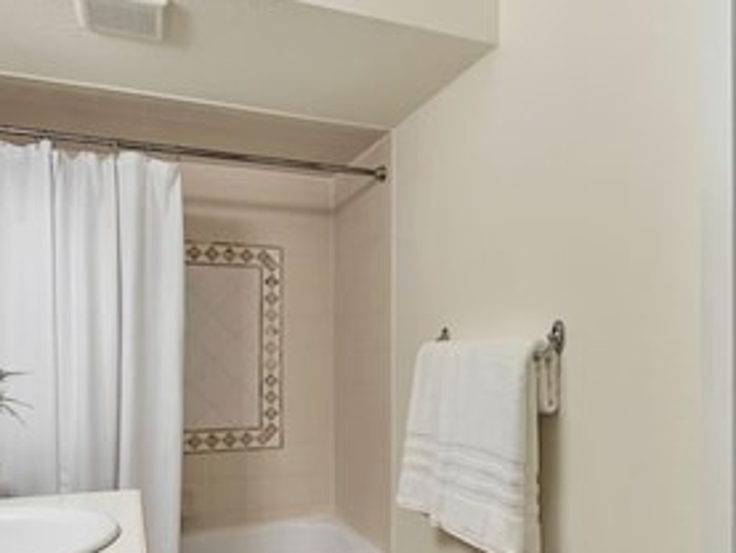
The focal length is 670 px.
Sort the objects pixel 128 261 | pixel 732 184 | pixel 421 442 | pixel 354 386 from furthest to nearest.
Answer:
pixel 354 386, pixel 128 261, pixel 421 442, pixel 732 184

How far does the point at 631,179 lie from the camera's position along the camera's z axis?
1.43 metres

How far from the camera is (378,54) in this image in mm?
2109

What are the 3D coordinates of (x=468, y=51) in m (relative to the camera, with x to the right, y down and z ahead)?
(0.32, -0.66, 2.07)

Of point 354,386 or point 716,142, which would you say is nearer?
point 716,142

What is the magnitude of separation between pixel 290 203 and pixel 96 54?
140cm

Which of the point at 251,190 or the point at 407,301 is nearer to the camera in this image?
the point at 407,301

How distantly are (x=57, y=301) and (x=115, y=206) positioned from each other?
392 millimetres

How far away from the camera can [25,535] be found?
4.63 feet

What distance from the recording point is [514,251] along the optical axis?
1876 mm

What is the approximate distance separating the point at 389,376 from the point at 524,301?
104cm

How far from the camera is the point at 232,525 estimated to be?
317 centimetres

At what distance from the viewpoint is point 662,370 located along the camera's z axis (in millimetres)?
1306

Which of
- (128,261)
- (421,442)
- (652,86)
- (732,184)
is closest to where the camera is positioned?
(732,184)

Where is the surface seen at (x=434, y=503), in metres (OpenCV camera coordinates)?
(0.21, 0.69, 1.94)

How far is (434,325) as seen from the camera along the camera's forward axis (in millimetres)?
2339

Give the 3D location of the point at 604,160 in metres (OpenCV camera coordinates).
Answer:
(0.55, -0.25, 1.52)

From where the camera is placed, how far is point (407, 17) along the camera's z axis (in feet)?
6.38

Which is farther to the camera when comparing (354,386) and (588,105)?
(354,386)

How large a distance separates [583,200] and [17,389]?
190 cm

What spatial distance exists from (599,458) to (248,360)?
2.14m

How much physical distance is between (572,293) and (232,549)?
7.34 feet

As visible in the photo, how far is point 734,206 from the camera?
1157 millimetres
